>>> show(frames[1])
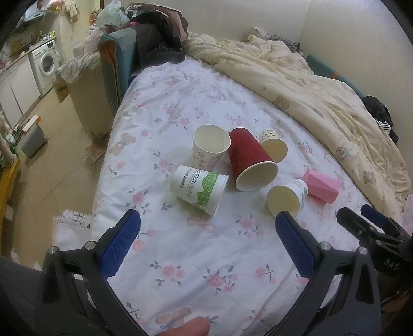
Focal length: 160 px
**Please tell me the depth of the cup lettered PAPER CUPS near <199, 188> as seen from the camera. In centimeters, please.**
23.3 centimeters

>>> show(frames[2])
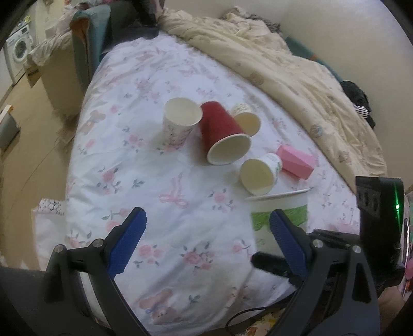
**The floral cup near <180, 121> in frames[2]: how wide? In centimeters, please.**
6.0 centimeters

